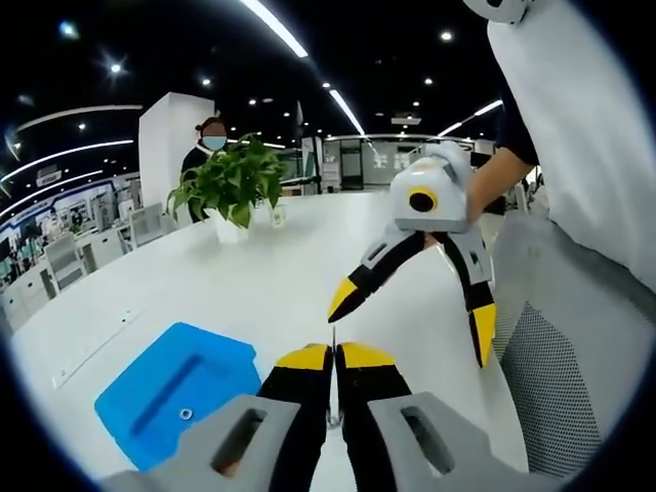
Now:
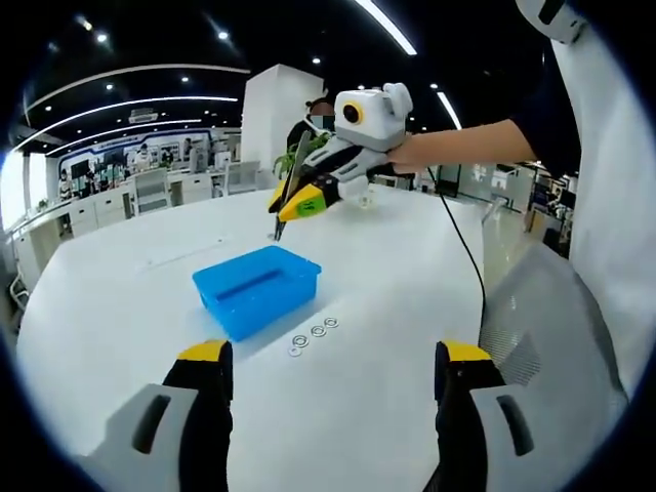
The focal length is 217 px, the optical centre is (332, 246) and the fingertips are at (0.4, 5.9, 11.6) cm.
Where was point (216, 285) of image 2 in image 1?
[128, 409]
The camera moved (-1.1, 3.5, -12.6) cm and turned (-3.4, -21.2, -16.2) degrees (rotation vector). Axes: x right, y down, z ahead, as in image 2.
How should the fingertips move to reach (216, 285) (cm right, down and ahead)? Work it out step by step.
In image 1: (128, 409)
Lens distortion: too large to triangulate
Depth by eye ≈ 30.3 cm
Right of the camera ≈ -18.2 cm
Down from the camera ≈ 6.1 cm
From the fingertips = (right, down, depth) - fingertips = (-18.2, 6.1, 30.3) - (0.4, 5.9, 11.6) = (-18.6, 0.2, 18.7) cm
Is that point where the fingertips would close? no
